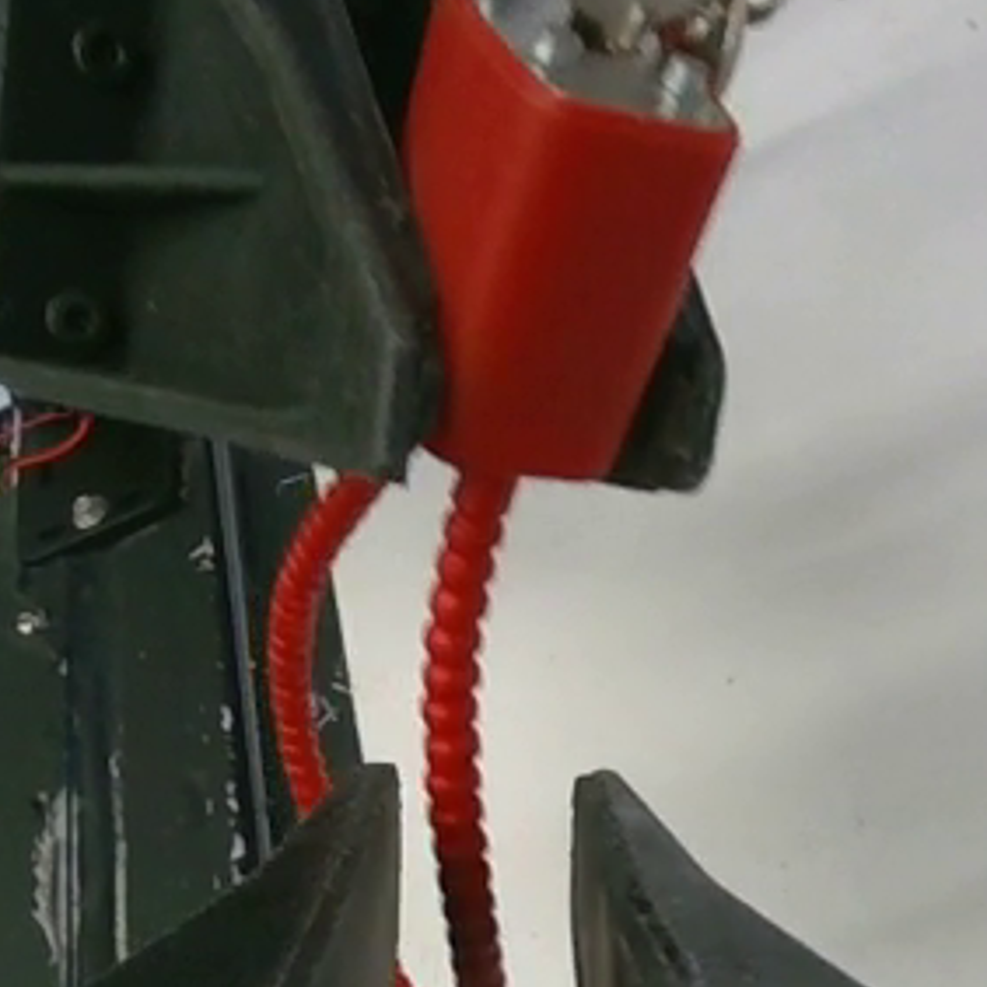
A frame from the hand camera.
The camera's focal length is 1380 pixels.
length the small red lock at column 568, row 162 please about 3.2 cm
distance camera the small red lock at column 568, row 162 about 9.4 cm
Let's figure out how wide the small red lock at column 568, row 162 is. about 2.2 cm
